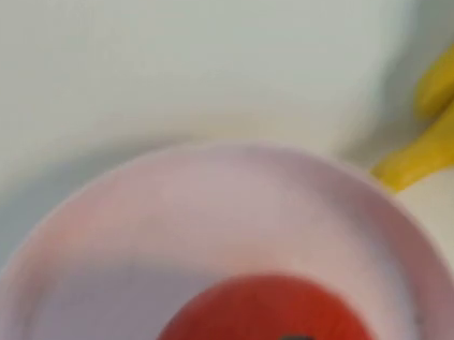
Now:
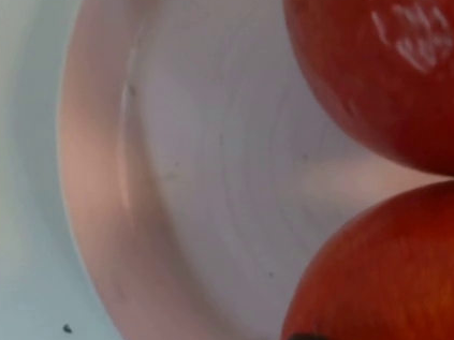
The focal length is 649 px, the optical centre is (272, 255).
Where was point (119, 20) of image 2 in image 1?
[21, 293]
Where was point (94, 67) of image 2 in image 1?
[0, 327]
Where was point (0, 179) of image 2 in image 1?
out of view
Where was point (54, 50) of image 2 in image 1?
out of view
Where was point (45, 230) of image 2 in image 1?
out of view
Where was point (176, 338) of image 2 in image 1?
out of view
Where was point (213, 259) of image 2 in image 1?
out of view
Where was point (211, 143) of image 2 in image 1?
out of view
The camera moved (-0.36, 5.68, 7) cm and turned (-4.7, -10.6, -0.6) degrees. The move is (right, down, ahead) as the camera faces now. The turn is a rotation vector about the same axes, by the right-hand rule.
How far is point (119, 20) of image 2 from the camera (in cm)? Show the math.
Match in image 1: (21, 293)
Lens distortion: small
Corrected for the turn = (21, 293) rotated by (4.7, 10.6, 0.6) degrees = (151, 237)
Shift in y = 237 - 20 = 217 px
Pixels from centre = 237 - 255 = -18 px
Depth = (focal length * move down - pixels from centre * move ahead) / shift = (649 * 5.68 - (-18) * 7) / 217 = (3686.32 - (-126)) / 217 = 3812.32 / 217 = 17.6 cm
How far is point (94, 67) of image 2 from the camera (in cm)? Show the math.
Match in image 1: (0, 327)
Lens distortion: small
Corrected for the turn = (0, 327) rotated by (4.7, 10.6, 0.6) degrees = (133, 269)
Shift in y = 269 - 67 = 202 px
Pixels from centre = 269 - 255 = 14 px
Depth = (focal length * move down - pixels from centre * move ahead) / shift = (649 * 5.68 - 14 * 7) / 202 = (3686.32 - 98) / 202 = 3588.32 / 202 = 17.8 cm
